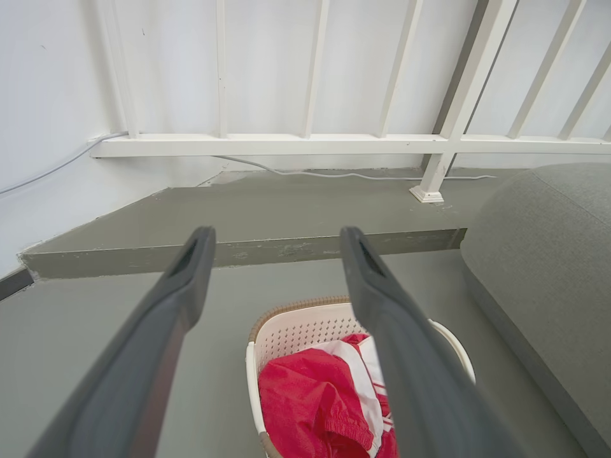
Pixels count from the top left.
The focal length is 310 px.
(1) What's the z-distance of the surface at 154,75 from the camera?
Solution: approximately 0.645 meters
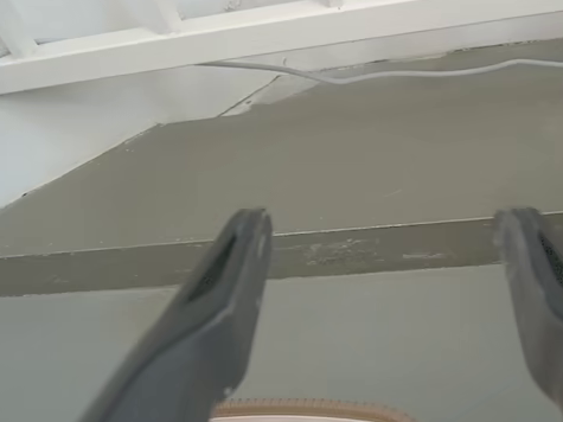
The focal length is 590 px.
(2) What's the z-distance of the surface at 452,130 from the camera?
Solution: approximately 0.682 meters
